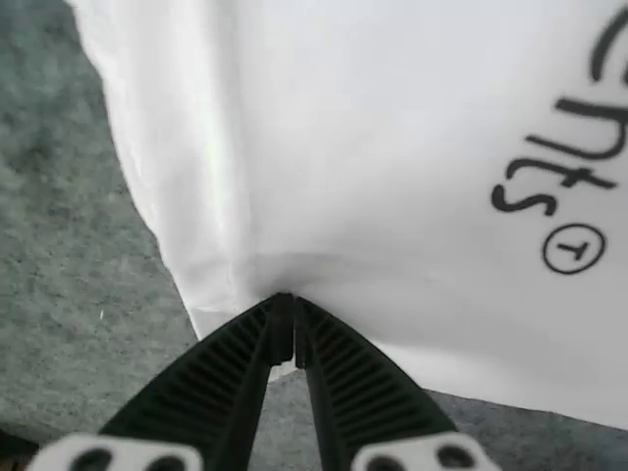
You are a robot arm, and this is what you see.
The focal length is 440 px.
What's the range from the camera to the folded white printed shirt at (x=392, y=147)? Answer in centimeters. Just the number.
9.7
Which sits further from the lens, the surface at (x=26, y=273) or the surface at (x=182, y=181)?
surface at (x=26, y=273)
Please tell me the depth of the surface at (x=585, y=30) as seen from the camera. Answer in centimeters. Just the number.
7.9
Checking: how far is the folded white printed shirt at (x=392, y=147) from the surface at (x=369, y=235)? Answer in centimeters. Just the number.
2.3
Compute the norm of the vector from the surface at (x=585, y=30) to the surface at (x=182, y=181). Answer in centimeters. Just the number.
9.2
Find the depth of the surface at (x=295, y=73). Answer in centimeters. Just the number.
9.1
